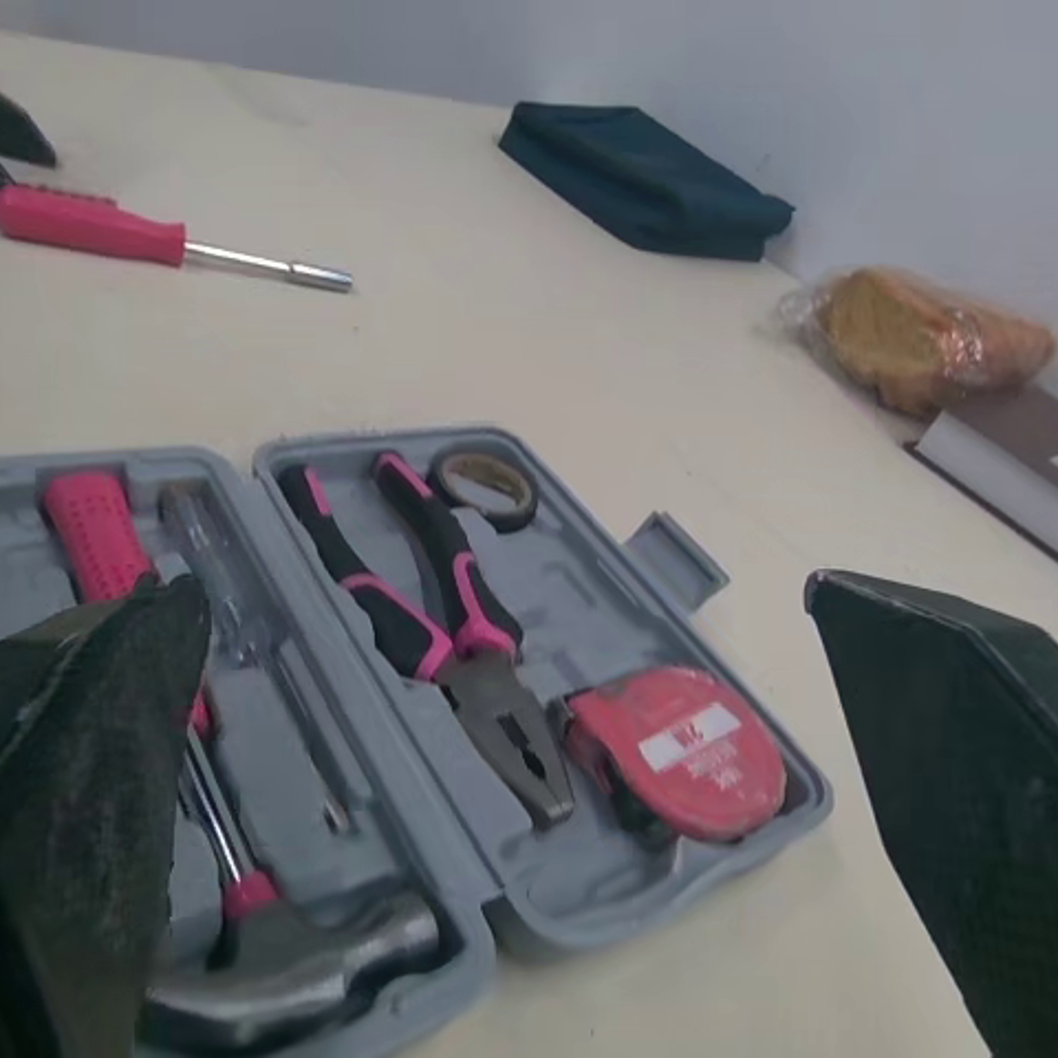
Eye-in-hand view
<question>How long would a straight line from the tape measure at (679, 750) to the hammer at (283, 979) be? Measure in centimeters.</question>
<answer>Around 12.9 centimetres</answer>
<question>how wide the tape measure at (679, 750) is? Measure in centimeters.</question>
<answer>Around 6.4 centimetres</answer>
<question>Looking at this photo, what's the depth of the tape measure at (679, 750)? Measure in centimeters.</question>
<answer>Around 25.2 centimetres</answer>
